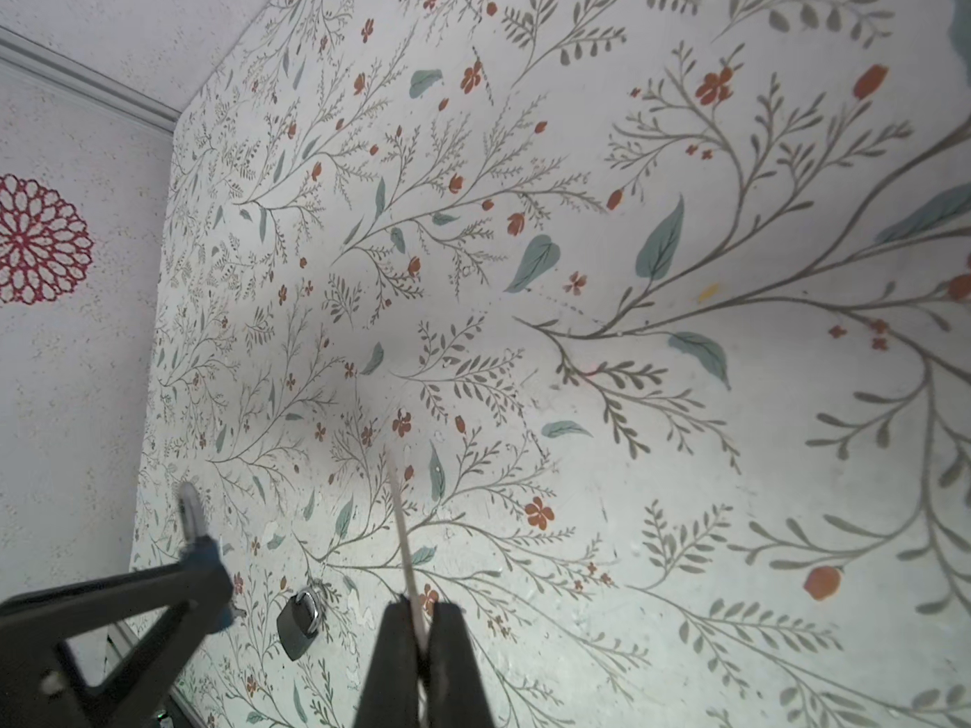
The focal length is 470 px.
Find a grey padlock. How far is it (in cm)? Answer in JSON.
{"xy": [301, 615], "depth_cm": 33.8}
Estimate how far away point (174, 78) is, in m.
0.71
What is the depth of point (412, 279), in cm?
30.2
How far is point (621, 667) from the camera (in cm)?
18.8
